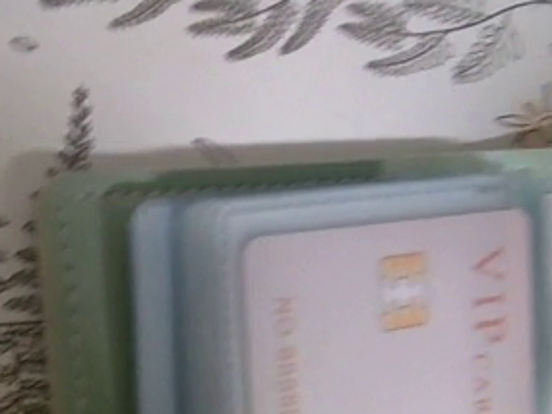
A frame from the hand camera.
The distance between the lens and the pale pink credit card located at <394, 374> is 11.7 centimetres.
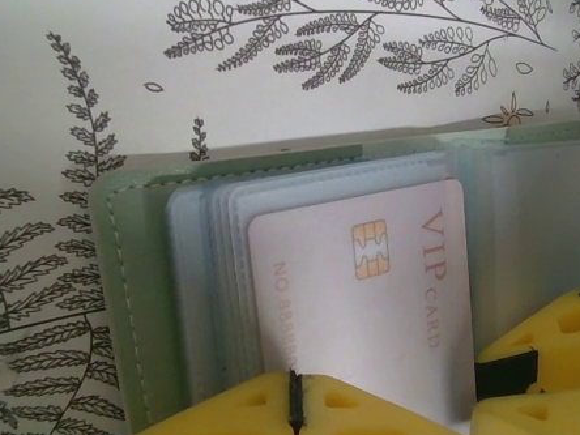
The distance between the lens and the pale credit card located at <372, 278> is 10.5 centimetres.
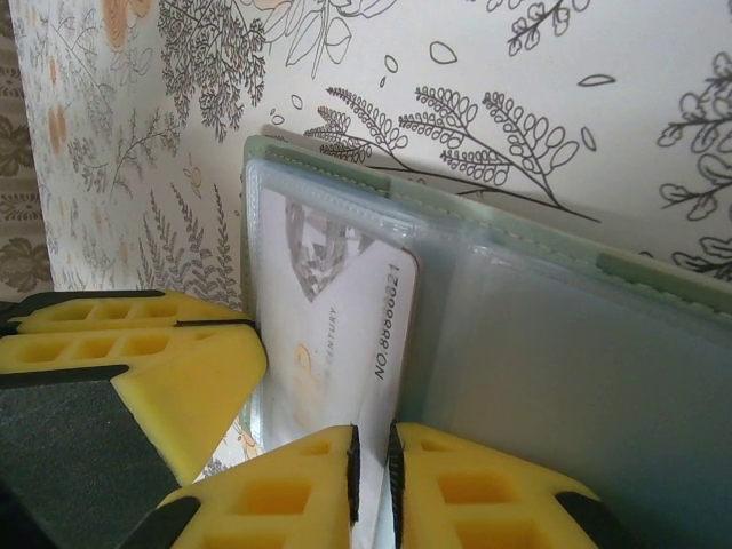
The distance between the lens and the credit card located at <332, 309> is 10.5 centimetres.
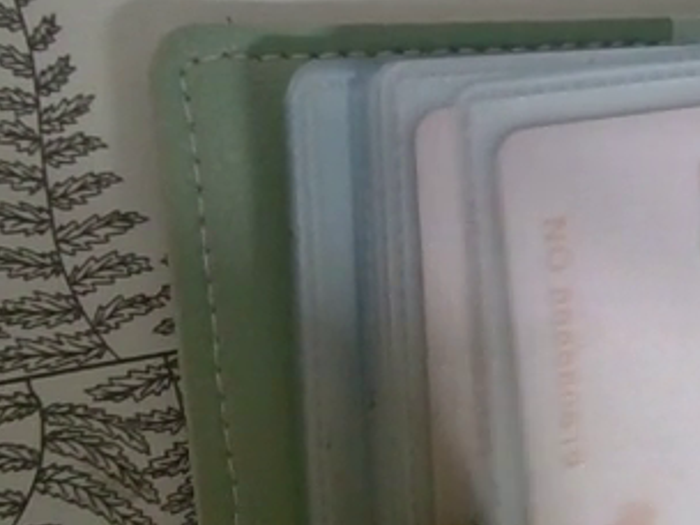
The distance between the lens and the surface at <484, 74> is 8.5 centimetres.
